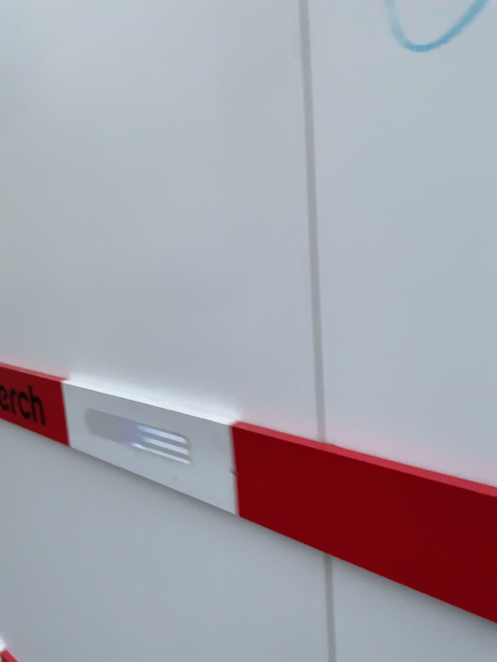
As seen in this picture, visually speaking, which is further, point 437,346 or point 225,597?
point 225,597

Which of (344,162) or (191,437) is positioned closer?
(344,162)

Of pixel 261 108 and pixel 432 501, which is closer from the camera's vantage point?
pixel 432 501

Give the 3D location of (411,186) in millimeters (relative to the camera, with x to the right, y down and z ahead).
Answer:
(174, -146, 587)

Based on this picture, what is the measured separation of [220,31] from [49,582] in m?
1.38

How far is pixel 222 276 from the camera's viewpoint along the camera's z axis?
810 mm

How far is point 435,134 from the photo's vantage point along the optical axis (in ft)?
1.84

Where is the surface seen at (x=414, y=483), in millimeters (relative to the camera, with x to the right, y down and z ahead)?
(186, 178, 616)

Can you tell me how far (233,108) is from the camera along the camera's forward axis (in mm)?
743

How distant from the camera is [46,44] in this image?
105 centimetres

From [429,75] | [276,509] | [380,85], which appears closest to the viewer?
[429,75]

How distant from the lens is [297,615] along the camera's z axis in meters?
0.82

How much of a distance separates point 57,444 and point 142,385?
408 millimetres

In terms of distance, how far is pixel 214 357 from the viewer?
2.79 feet

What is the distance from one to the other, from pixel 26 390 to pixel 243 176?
2.81 feet

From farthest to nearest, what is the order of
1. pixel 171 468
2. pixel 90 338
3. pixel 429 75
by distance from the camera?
pixel 90 338 > pixel 171 468 > pixel 429 75

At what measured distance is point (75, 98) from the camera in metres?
1.01

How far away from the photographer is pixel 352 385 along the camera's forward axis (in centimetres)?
69

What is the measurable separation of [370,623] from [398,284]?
1.48 feet

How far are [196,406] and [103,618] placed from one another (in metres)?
0.70

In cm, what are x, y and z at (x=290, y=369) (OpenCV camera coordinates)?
(6, 6, 75)

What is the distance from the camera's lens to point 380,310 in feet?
2.10

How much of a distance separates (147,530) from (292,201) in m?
0.71
